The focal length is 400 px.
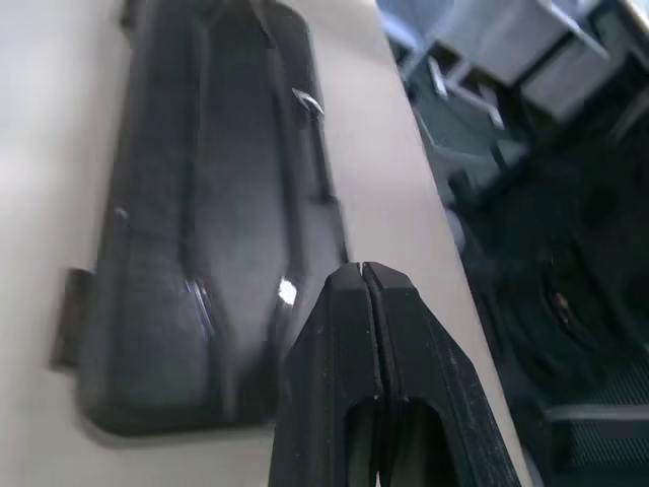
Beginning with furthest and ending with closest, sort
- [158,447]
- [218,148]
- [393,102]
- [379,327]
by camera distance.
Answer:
[393,102]
[218,148]
[158,447]
[379,327]

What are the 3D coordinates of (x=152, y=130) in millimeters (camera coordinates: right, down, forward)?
(-57, -38, 132)

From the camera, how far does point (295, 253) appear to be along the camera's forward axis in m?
0.138

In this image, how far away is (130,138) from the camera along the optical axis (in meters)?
0.129

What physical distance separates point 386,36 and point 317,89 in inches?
5.36

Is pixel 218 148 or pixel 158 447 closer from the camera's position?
pixel 158 447

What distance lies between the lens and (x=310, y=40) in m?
0.230

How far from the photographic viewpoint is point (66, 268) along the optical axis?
110 millimetres

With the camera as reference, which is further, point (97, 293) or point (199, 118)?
point (199, 118)

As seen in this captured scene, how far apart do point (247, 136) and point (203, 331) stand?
0.253ft

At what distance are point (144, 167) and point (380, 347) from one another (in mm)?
99

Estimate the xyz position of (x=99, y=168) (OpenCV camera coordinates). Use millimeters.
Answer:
(-73, -25, 129)

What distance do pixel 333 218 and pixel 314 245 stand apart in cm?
1.8

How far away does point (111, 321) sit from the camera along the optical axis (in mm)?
104

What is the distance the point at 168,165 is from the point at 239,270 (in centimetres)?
4.1

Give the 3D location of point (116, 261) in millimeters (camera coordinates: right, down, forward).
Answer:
(-58, 5, 111)

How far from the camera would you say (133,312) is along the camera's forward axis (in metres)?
0.107

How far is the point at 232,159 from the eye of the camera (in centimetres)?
14.2

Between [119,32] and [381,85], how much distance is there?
0.504 ft

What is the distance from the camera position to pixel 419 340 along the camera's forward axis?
65mm

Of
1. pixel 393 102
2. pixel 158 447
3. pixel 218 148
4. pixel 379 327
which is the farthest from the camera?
pixel 393 102

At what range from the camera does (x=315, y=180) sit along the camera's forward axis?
0.535 ft

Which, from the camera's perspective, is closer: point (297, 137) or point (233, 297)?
point (233, 297)
